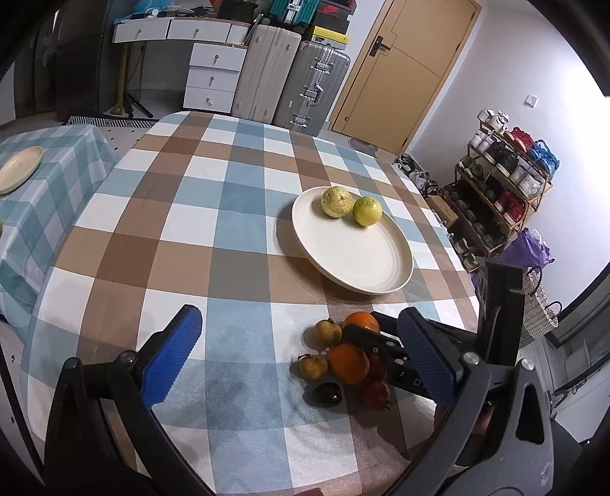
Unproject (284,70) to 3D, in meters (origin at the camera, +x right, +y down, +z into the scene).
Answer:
(-0.105, -1.212, 1.368)

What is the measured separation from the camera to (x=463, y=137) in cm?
185.4

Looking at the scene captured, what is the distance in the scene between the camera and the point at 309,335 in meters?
0.259

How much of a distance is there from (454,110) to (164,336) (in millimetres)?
3022

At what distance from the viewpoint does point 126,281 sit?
216 mm

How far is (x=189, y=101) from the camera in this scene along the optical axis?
1444 millimetres

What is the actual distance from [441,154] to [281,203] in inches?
100.53

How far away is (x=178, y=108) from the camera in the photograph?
1.664 meters

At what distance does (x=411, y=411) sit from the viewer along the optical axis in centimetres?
21.8

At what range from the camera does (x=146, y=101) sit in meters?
1.631

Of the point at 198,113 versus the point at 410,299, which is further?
the point at 198,113

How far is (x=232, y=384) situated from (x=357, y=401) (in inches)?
5.53

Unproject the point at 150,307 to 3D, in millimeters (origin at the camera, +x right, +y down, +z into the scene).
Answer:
(-162, 74, 211)

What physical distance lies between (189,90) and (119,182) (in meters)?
1.588

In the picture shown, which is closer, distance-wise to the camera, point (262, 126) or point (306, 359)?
point (306, 359)

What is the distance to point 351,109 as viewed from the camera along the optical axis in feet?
7.180

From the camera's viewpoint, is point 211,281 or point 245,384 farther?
point 211,281

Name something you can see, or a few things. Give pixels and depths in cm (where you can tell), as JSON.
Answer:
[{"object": "shoe rack", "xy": [500, 191]}, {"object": "small plate", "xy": [19, 168]}, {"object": "checked tablecloth", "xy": [183, 244], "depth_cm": 28.0}]
